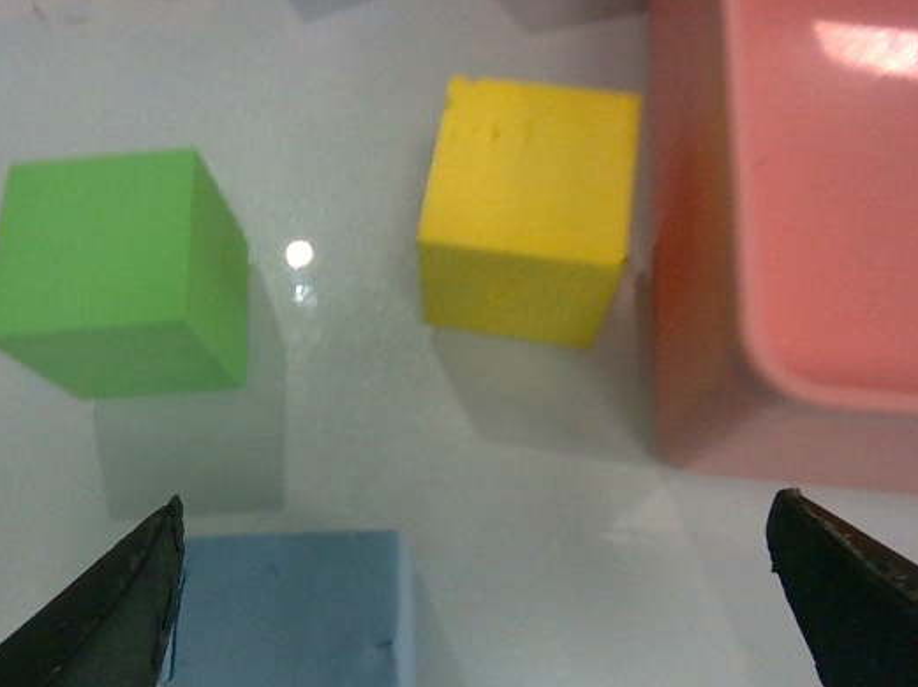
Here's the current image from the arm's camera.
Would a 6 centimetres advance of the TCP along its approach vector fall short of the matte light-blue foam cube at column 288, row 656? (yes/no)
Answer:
No.
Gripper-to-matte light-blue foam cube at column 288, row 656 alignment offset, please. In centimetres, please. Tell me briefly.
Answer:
Roughly 3.1 centimetres left and 7.2 centimetres down.
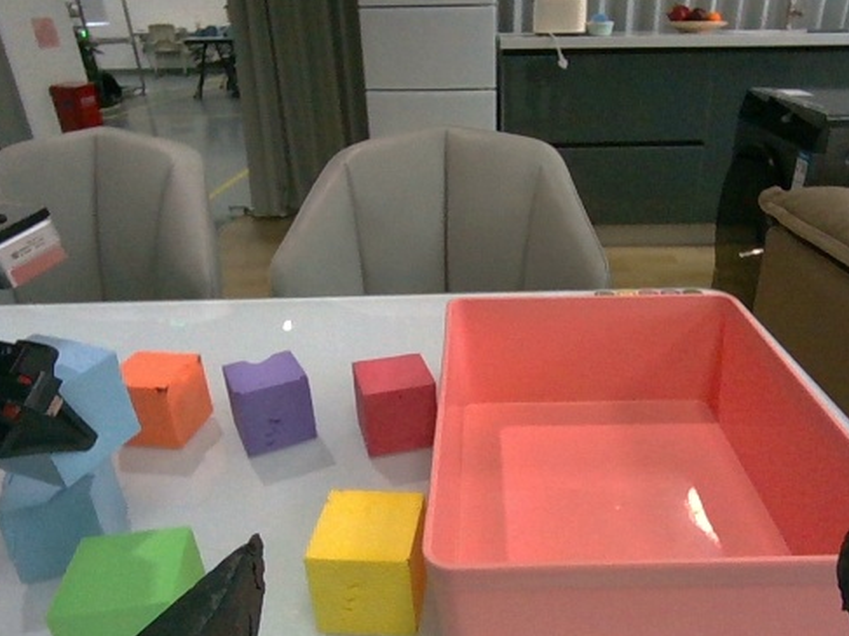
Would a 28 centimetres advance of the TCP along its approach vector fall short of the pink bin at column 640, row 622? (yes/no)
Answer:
No.
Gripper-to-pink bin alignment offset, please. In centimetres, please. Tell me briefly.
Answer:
Roughly 7.6 centimetres right and 19.3 centimetres down.
